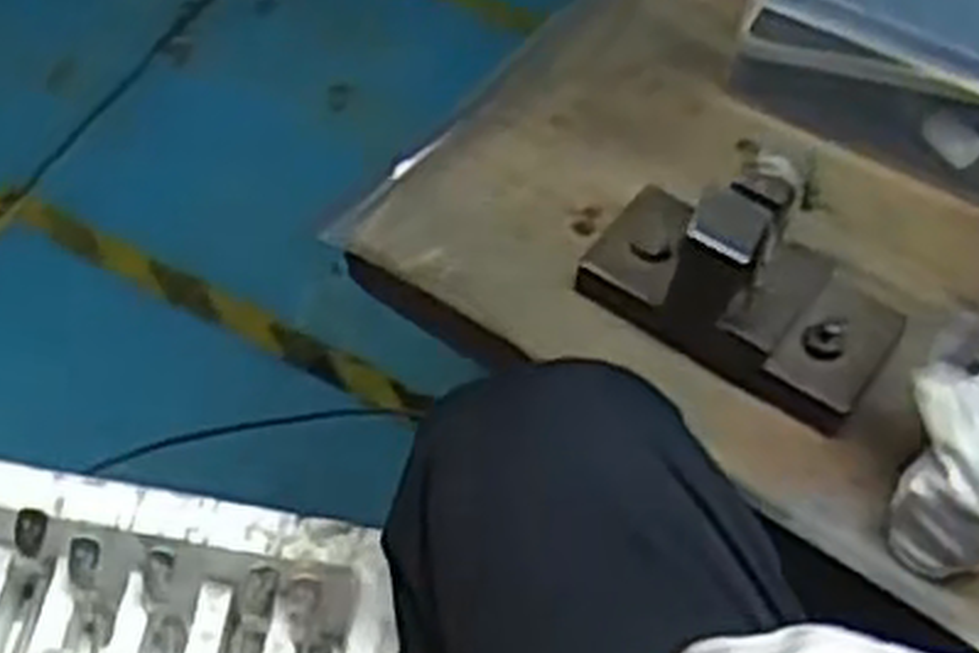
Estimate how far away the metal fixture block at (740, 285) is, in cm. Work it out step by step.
Endpoints: (628, 202), (887, 359)
Physical size: about 13.2 cm
Size in pixels = sqrt((887 - 628)^2 + (359 - 202)^2) = 303 px
Focal length: about 1400 px
Distance = focal length * physical size / size in pixels = 1400 * 13.2 / 303 = 61.0 cm
